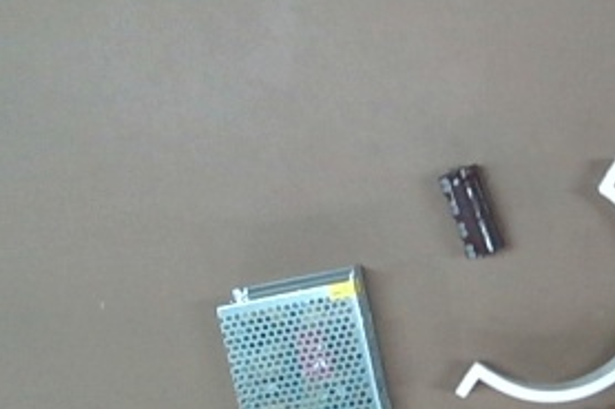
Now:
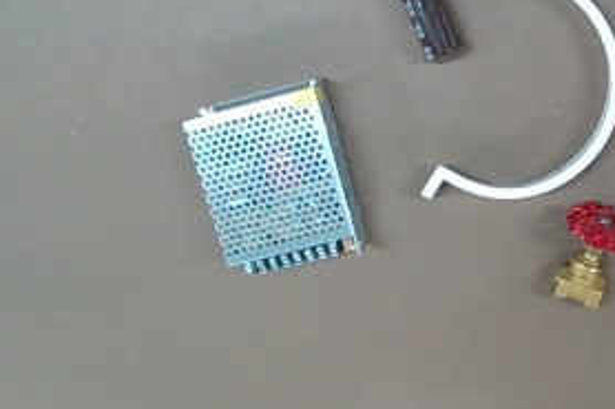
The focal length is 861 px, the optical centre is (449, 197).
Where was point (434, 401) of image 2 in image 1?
out of view
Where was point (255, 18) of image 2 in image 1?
[296, 203]
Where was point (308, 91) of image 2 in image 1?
[347, 284]
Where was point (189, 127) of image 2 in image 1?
[222, 313]
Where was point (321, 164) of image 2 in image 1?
[356, 358]
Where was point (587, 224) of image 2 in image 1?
out of view
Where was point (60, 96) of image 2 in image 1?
[91, 268]
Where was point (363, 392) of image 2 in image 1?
out of view
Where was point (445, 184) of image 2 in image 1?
[480, 383]
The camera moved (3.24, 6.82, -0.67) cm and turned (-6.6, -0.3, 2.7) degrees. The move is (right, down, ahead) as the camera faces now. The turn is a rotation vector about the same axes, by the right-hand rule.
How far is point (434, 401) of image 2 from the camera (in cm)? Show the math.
Same point in image 1: out of view, so can't triangulate
Depth by eye ≈ 67.0 cm
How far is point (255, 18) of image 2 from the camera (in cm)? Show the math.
Same point in image 1: (296, 203)
Lens distortion: small
With the camera's turn undone = (296, 203) rotated by (6.6, 0.3, -2.7) degrees = (298, 111)
Parallax in y = 111 - 18 = 93 px
Pixels from centre = 111 - 197 = -86 px
Depth = (focal length × move down - pixels from centre × move ahead) / parallax = (861 × 6.82 - (-86) × (-0.67)) / 93 = (5872.02 - 57.62) / 93 = 5814.4 / 93 = 62.5 cm
